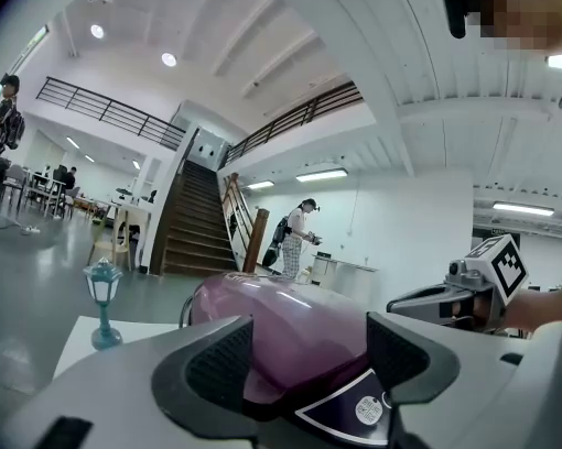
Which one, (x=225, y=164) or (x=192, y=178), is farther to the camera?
(x=225, y=164)

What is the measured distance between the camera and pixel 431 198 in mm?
1924

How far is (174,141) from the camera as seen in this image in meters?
5.360

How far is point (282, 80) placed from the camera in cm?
507.8

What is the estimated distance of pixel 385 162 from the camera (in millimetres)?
2497

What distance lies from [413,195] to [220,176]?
539.2 centimetres

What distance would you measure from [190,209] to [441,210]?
4.624 metres

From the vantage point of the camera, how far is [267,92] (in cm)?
583.5

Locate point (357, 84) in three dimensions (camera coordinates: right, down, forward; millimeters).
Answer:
(644, -1313, 1181)

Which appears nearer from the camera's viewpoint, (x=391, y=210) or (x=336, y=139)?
(x=336, y=139)

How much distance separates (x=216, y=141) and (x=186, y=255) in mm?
6833

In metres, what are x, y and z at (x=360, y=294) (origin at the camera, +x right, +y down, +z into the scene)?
(1.104, 0.993, 2.052)

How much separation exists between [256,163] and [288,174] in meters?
0.961

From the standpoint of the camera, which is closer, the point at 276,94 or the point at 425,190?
the point at 425,190

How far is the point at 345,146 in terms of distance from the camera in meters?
2.472

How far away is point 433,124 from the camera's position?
4.410 ft

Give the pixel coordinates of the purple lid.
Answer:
(287, 324)

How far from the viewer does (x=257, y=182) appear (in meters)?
4.943
